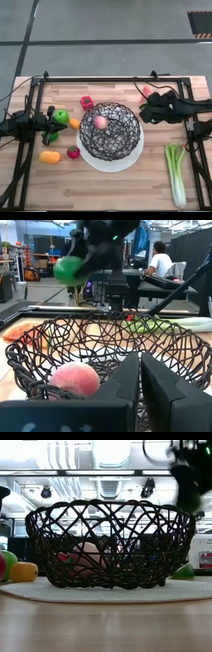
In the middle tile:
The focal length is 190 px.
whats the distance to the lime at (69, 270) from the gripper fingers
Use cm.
That's about 35.3 centimetres.

